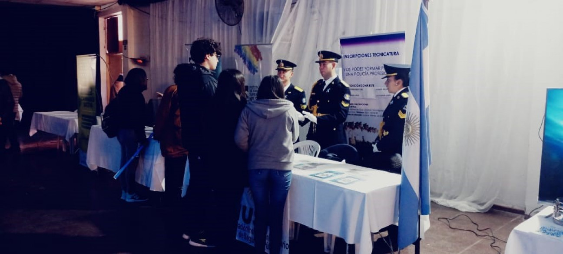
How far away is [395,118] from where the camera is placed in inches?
120

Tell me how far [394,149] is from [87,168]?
14.2 feet

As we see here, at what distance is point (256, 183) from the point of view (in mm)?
2352

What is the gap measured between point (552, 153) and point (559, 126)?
124 mm

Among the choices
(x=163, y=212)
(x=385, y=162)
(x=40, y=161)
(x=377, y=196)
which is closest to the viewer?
(x=377, y=196)

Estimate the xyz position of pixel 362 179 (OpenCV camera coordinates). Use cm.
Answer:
(48, 31, 240)

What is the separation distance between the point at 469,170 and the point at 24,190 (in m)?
4.77

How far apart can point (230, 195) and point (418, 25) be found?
1.51 m

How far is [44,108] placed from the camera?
10.6 meters

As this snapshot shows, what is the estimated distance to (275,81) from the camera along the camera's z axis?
7.66 feet

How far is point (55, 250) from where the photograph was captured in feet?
9.37

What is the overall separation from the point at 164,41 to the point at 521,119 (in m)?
6.21

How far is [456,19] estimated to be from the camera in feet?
13.2

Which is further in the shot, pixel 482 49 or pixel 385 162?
pixel 482 49

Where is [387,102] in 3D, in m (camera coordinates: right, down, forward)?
(1.07, -0.24, 4.03)

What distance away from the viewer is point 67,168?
5527 mm

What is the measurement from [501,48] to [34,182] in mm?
5337

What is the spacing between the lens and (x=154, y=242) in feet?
9.91

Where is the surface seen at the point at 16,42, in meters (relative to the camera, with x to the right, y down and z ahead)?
(-6.56, -2.08, 9.94)

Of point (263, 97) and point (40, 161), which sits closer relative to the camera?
point (263, 97)

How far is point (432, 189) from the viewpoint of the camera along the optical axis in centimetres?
433

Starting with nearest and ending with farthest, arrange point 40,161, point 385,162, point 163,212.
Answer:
point 385,162 < point 163,212 < point 40,161
